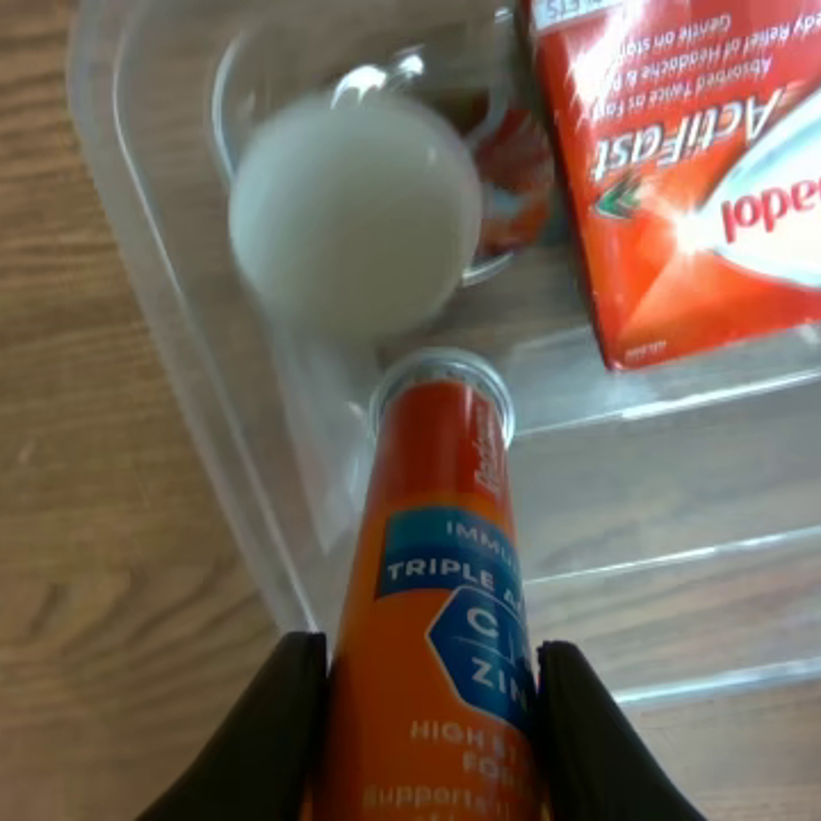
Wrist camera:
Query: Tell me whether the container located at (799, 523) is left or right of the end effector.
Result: right
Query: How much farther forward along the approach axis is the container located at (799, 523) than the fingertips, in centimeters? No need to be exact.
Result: roughly 12 centimeters
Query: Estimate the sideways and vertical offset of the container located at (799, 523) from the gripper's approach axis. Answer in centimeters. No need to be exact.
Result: 12 centimeters to the right, 6 centimeters down
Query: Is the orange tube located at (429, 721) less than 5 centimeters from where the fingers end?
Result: yes
